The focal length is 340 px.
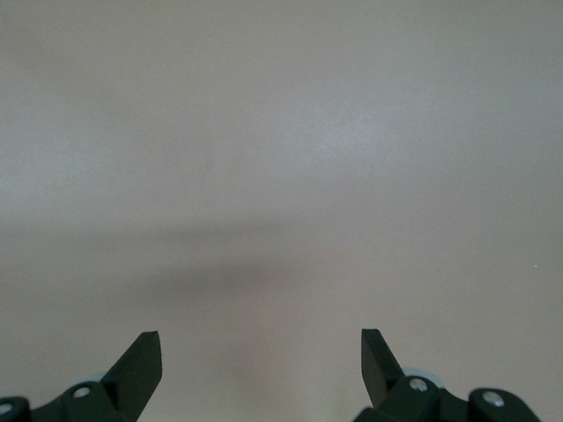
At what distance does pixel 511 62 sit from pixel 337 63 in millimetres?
296

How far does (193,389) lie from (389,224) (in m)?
0.498

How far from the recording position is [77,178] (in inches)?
24.53

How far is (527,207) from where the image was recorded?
1.986 ft

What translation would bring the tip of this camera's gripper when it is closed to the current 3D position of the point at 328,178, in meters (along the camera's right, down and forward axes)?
(0.091, -0.121, 0.446)

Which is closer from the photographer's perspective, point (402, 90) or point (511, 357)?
point (402, 90)

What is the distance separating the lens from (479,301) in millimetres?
630

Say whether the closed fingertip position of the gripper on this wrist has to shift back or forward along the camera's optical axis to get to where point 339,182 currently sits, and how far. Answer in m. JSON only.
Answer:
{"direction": "forward", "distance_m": 0.447}

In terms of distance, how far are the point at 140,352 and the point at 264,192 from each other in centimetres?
49.4

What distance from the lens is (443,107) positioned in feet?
1.931

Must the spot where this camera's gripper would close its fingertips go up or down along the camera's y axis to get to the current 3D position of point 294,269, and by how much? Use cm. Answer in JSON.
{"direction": "down", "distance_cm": 4.6}

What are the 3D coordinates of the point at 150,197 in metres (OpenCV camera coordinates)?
(-0.244, -0.028, 0.623)

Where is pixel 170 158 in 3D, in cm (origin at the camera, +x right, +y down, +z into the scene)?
(-20.5, -9.7, 61.4)

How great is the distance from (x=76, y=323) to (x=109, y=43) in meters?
0.526

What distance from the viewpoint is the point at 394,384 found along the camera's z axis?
0.113 meters

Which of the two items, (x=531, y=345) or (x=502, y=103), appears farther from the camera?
(x=531, y=345)

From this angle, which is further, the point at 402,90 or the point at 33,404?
the point at 33,404

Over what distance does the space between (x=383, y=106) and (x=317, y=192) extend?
18.9 cm

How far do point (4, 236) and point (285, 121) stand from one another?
57.2 centimetres

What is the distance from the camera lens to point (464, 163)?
0.599 m

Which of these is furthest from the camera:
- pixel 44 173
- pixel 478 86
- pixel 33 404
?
pixel 33 404

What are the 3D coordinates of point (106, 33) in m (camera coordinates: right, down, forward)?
(-0.311, -0.313, 0.590)

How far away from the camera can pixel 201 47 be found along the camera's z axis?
0.588m

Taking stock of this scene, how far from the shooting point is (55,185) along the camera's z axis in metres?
0.626

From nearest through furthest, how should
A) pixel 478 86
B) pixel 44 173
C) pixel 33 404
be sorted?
pixel 478 86 < pixel 44 173 < pixel 33 404

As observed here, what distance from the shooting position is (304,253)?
0.628 m

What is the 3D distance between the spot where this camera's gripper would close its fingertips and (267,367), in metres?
0.551
